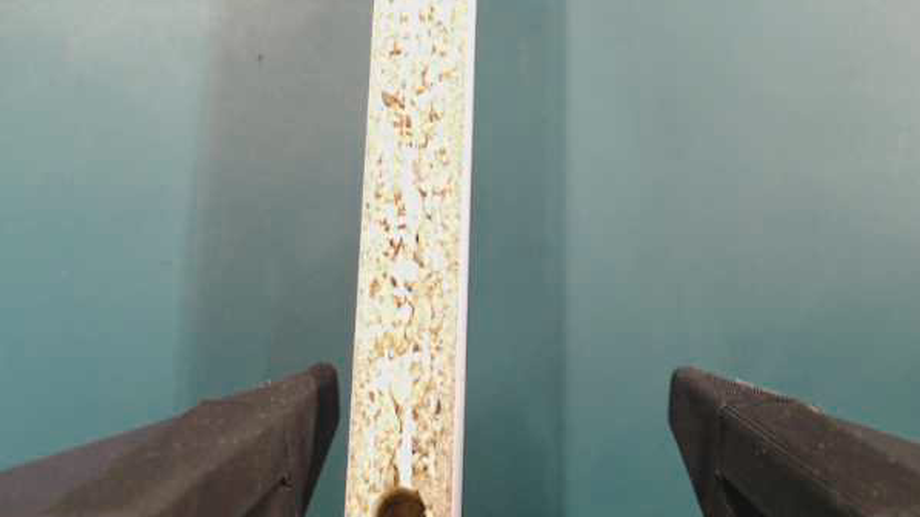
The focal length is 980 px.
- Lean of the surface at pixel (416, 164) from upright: 89°
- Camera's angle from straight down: 18°
